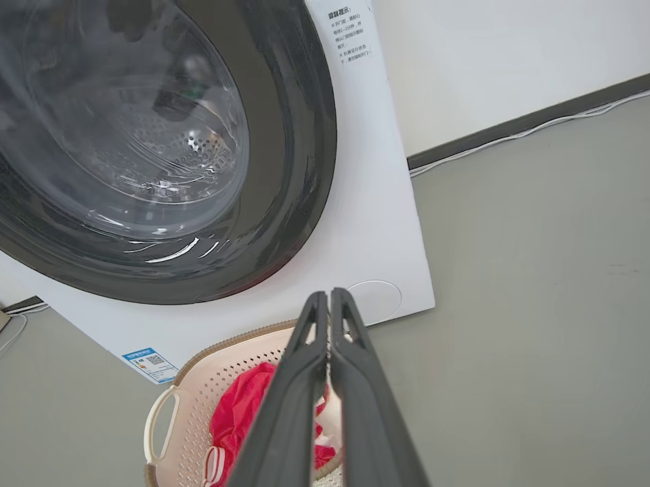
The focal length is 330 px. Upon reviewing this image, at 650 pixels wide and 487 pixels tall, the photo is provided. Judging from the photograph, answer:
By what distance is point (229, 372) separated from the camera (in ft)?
1.785

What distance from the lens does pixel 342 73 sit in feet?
1.214

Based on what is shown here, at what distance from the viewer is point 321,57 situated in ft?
1.085

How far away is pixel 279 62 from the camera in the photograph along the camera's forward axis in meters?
0.320
